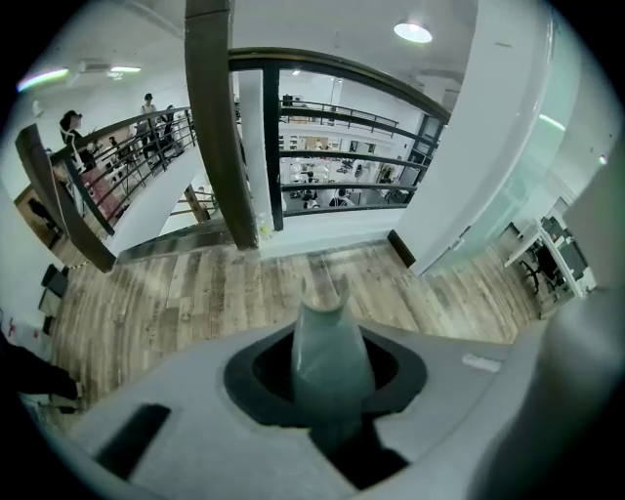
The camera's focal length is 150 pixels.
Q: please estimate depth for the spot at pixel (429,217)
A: Somewhere near 0.818 m.
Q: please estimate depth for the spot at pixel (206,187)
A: Somewhere near 3.543 m.
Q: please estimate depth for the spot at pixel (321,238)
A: Somewhere near 1.000 m.
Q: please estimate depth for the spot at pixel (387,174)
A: Somewhere near 6.352 m.
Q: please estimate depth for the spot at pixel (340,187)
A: Somewhere near 0.873 m.
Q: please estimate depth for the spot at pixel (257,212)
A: Somewhere near 0.981 m.
